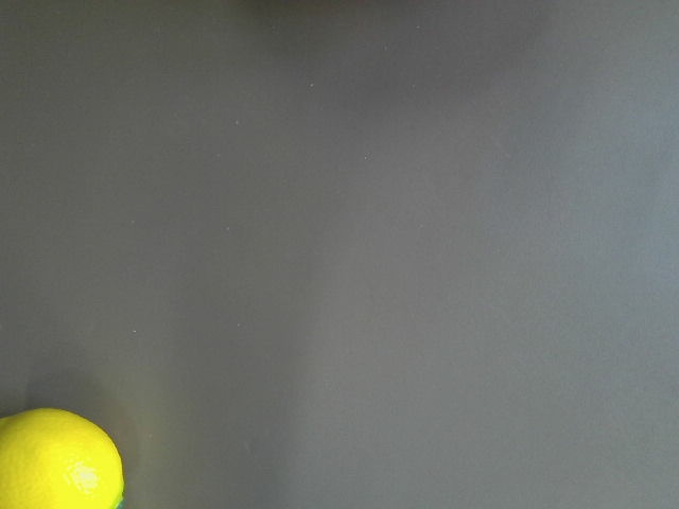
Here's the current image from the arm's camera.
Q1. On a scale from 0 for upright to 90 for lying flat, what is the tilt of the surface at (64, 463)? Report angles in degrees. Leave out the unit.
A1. 36

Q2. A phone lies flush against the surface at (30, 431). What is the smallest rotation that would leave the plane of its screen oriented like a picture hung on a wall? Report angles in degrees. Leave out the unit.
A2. 29

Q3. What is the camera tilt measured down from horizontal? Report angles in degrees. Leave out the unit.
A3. 85

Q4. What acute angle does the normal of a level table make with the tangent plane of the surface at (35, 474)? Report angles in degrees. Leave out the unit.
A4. 56

